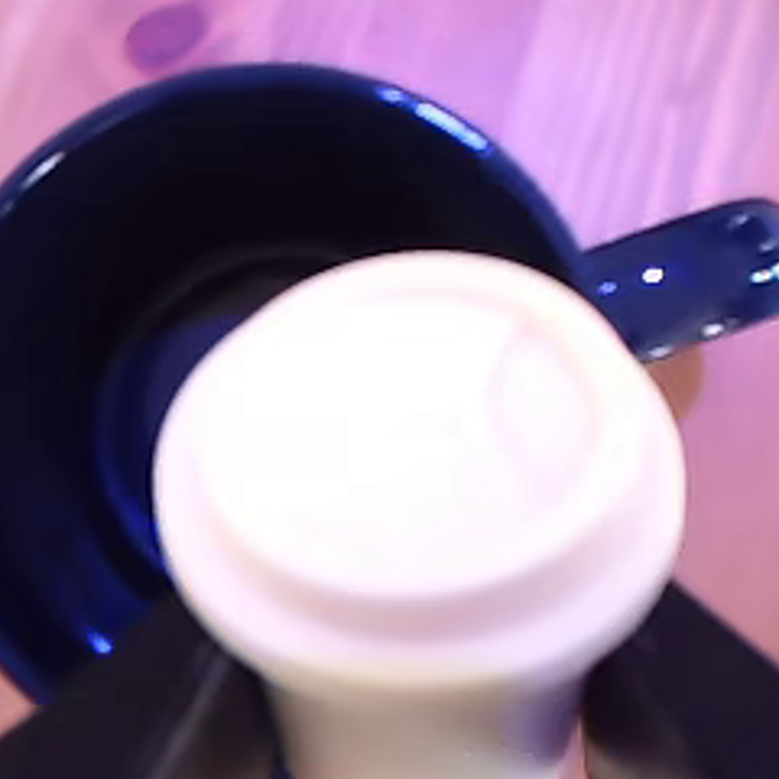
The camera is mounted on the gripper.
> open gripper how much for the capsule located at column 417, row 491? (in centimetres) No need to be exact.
approx. 3 cm
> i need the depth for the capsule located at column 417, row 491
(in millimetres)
approx. 96 mm
